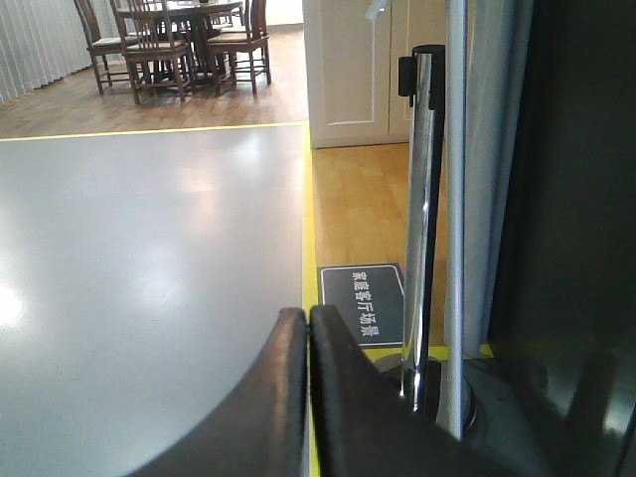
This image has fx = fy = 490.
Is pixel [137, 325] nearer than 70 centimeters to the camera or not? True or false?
False.
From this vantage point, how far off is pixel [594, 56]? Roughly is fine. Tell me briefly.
81 centimeters from the camera.
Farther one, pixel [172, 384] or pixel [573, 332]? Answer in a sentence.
Pixel [172, 384] is further.
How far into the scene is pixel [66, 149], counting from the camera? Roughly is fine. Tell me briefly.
Looks like 319 centimeters.
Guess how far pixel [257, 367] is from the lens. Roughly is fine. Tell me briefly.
9 centimeters.
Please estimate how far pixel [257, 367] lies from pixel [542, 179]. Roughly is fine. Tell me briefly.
Somewhere around 107 centimeters.
